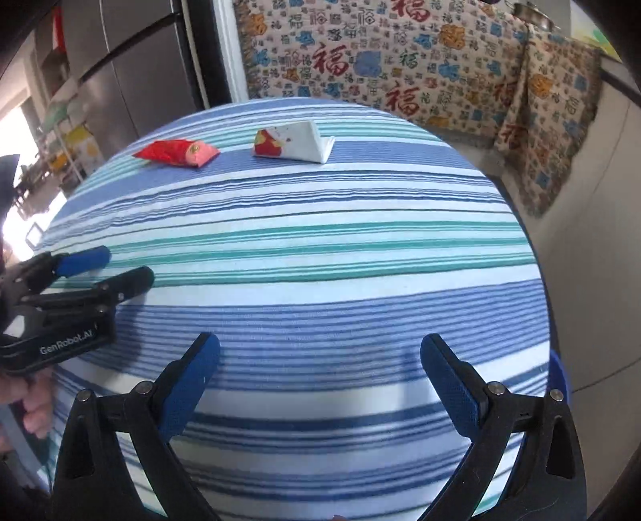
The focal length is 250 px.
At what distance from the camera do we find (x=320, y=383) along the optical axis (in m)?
0.119

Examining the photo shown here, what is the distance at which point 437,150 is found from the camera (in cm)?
25.9

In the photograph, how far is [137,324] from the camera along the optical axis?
13.9cm

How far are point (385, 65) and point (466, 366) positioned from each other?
859mm

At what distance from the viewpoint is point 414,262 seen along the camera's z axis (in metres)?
0.162

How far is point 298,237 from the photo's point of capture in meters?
0.179

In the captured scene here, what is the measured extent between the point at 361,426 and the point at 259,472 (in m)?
0.059

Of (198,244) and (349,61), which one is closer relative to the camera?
(198,244)

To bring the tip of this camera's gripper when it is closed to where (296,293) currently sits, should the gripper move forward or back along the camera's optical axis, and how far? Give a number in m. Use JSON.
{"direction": "forward", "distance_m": 0.023}

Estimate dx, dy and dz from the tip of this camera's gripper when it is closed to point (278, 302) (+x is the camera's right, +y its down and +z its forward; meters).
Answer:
(-0.025, -0.014, 0.019)

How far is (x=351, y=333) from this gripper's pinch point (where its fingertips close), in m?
0.019

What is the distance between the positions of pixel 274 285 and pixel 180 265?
8.0 cm

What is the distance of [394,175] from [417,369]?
0.180m

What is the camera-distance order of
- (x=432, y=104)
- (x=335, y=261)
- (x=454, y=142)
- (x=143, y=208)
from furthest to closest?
1. (x=454, y=142)
2. (x=432, y=104)
3. (x=143, y=208)
4. (x=335, y=261)

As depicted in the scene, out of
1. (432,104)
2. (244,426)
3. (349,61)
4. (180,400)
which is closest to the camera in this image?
(180,400)

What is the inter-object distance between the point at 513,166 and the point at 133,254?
108.7 centimetres

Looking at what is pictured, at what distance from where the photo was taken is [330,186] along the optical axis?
213mm

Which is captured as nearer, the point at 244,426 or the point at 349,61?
the point at 244,426

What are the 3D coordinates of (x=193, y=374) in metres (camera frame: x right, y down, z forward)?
(-0.051, 0.045, 0.084)

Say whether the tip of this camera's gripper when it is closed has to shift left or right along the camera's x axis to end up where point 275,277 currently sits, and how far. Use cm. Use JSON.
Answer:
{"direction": "left", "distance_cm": 2.9}

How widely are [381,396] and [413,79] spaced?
34.62 inches

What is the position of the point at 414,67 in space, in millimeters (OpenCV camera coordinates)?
(311, -638, 553)

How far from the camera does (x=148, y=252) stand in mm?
177

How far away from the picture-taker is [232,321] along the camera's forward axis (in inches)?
5.57

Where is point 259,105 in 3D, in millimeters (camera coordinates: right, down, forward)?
(-106, -293, 371)

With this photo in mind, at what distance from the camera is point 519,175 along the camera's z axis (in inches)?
24.29

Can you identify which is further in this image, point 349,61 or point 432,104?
point 432,104
